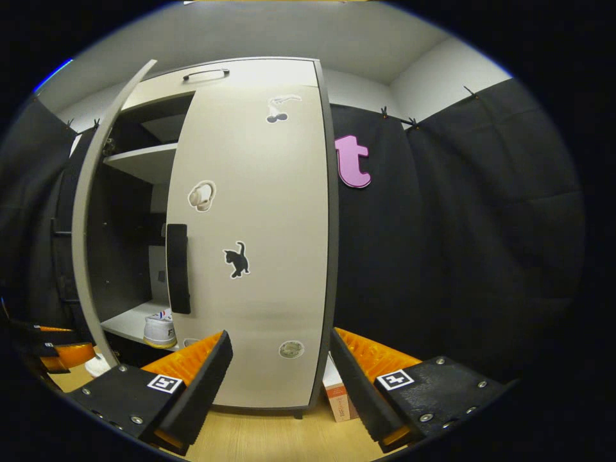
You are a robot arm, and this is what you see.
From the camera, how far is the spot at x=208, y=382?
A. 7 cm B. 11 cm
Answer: A. 7 cm
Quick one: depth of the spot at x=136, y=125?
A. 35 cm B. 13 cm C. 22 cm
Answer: A. 35 cm
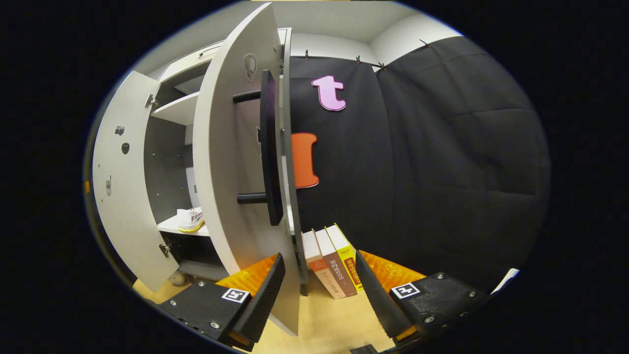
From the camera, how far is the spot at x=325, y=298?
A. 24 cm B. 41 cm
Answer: B. 41 cm
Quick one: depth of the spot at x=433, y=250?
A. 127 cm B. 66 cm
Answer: B. 66 cm
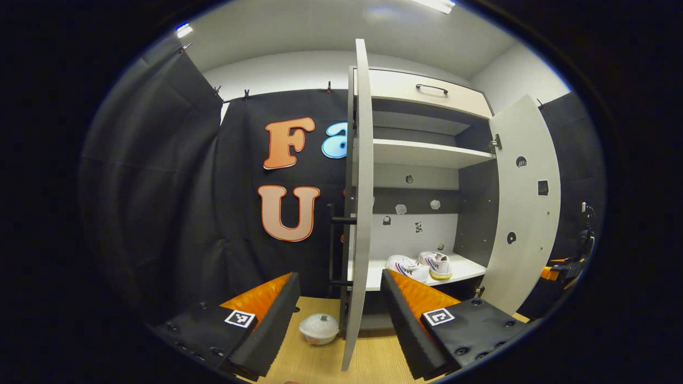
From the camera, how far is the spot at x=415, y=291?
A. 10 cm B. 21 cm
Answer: A. 10 cm
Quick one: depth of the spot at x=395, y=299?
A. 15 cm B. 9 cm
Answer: B. 9 cm
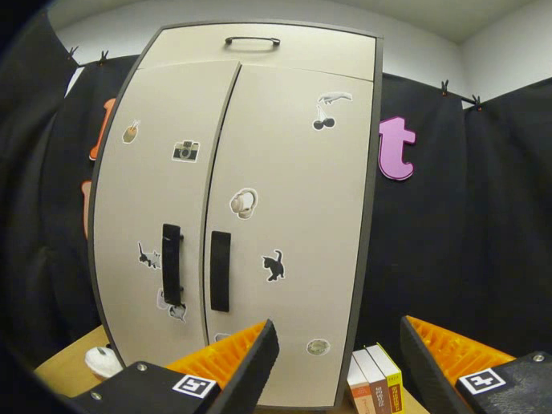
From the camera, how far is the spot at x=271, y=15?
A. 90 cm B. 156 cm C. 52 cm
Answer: B. 156 cm
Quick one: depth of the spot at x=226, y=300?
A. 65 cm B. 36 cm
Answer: B. 36 cm
